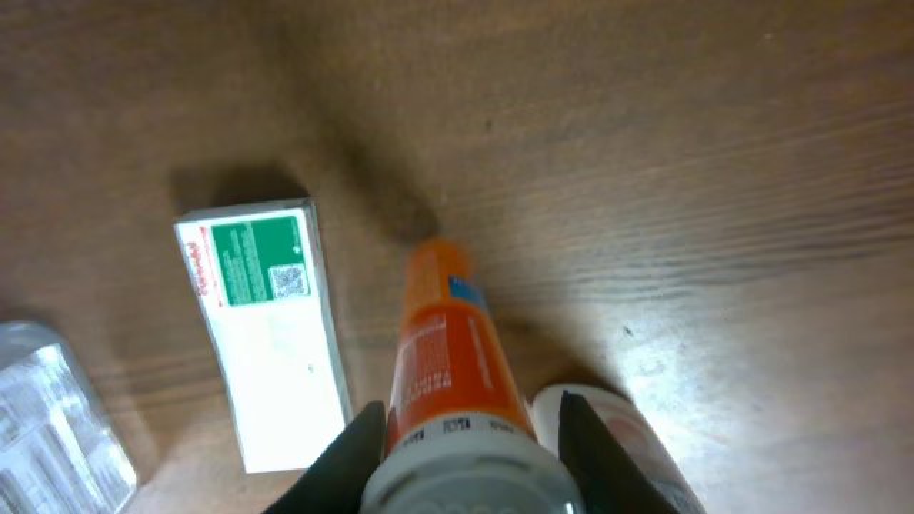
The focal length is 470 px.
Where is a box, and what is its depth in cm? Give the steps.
Location: (249, 243)
Opposite edges: (214, 346), (332, 324)
Size in pixels = √((332 - 214)² + (346 - 324)²) = 120 px
Actual size ≈ 5.0 cm
Depth = focal length × actual size / size in pixels = 470 × 5.0 / 120 = 19.6 cm
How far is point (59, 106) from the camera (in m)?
0.194
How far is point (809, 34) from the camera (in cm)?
19.0
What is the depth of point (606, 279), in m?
0.221
